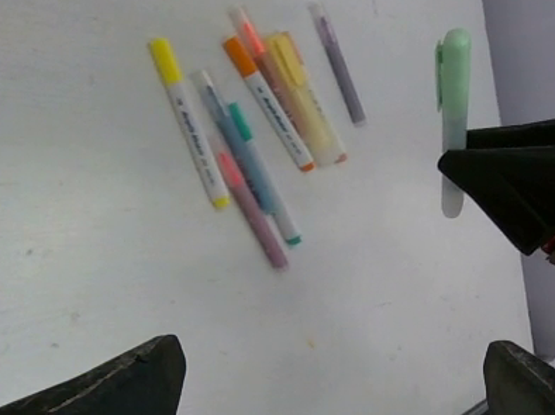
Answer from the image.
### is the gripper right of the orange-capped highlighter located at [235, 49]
Yep

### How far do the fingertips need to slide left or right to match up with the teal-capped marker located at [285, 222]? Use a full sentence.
For the fingers to line up with the teal-capped marker located at [285, 222], the hand should shift 2.0 inches to the left.

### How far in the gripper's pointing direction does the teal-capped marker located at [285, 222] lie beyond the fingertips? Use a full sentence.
The teal-capped marker located at [285, 222] lies ahead of the gripper tips, along the gripper axis, by 9.8 inches.

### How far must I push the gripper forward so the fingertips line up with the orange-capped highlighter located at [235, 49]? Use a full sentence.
The axial distance from the jaws to the orange-capped highlighter located at [235, 49] is 13.2 inches.

